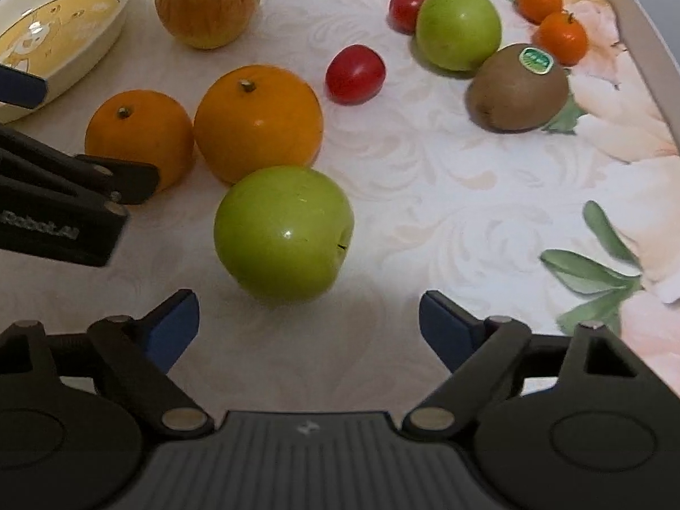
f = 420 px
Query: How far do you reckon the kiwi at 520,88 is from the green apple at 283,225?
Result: Straight line: 0.15m.
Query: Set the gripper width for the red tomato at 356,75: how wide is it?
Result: Probably around 0.04m.
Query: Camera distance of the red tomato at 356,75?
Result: Approximately 0.22m.
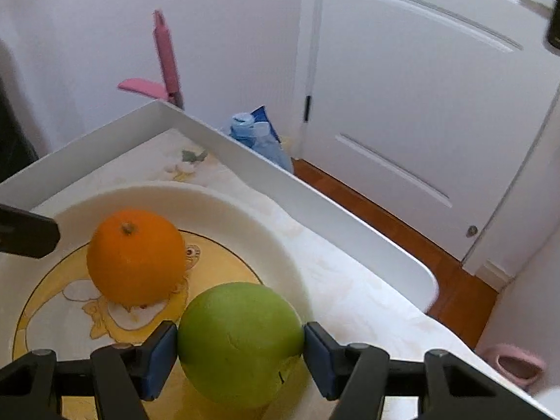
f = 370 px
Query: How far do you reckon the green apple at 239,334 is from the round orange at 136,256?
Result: Straight line: 0.09m.
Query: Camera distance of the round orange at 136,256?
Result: Approximately 0.19m.
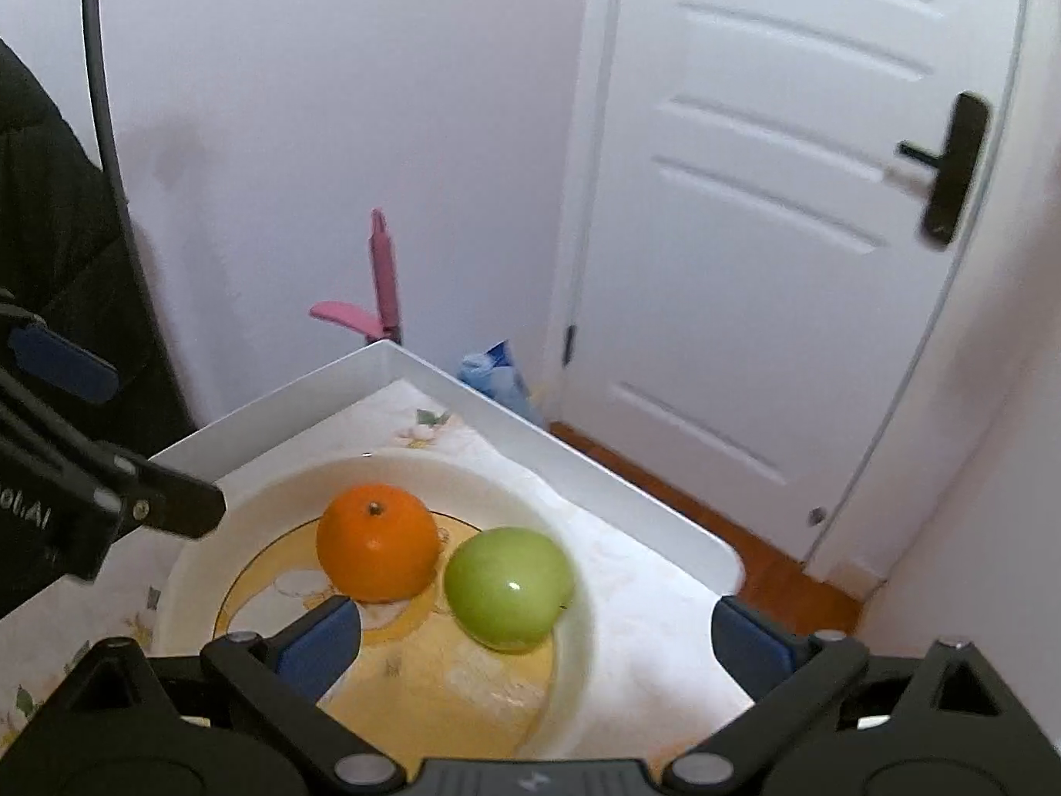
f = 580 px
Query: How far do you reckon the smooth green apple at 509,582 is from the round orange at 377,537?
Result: Straight line: 0.06m.
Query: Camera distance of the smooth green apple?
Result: Approximately 0.23m.
